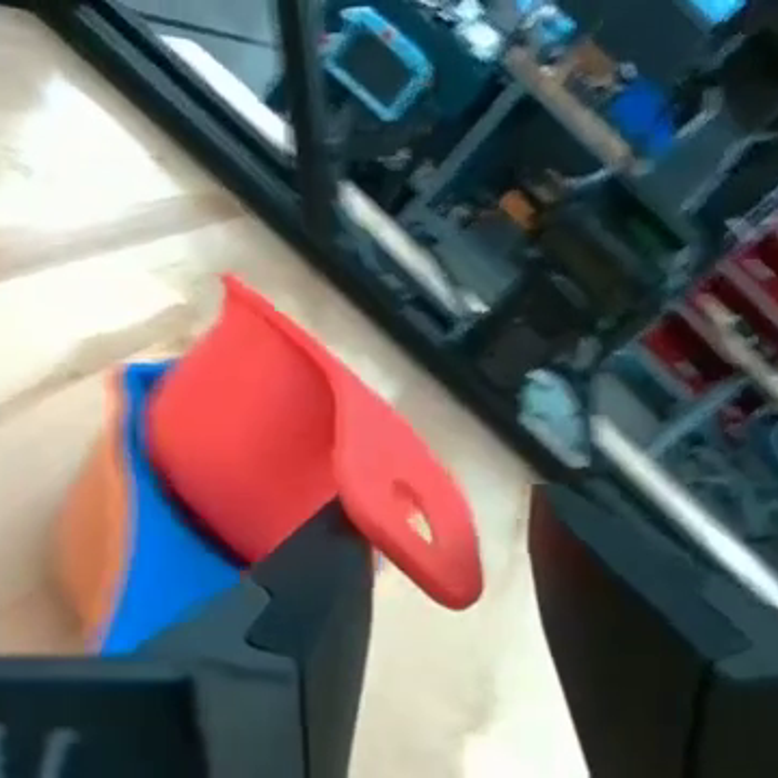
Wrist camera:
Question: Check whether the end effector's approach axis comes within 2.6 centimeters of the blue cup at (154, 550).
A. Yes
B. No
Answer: B

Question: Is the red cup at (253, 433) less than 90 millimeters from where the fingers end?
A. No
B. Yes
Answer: B

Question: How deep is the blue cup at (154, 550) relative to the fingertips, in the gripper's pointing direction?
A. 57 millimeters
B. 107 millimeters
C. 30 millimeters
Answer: C

